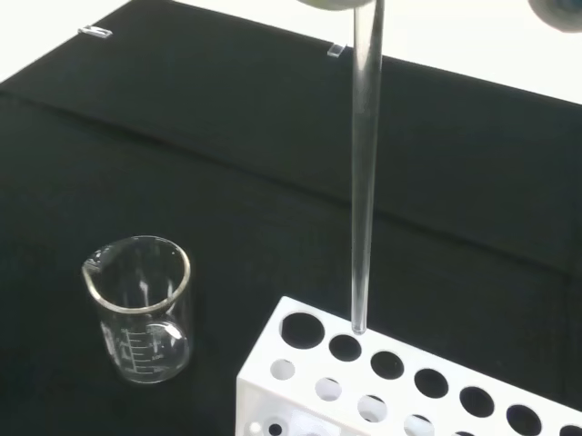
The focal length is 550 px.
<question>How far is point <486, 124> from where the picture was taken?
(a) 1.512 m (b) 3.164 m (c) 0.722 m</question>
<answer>(c) 0.722 m</answer>
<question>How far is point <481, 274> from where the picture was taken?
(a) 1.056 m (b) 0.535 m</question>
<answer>(b) 0.535 m</answer>
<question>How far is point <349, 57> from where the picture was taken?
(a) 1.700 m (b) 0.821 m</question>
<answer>(b) 0.821 m</answer>
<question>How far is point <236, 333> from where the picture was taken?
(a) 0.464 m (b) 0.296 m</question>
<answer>(a) 0.464 m</answer>
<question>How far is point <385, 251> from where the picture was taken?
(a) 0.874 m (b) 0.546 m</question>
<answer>(b) 0.546 m</answer>
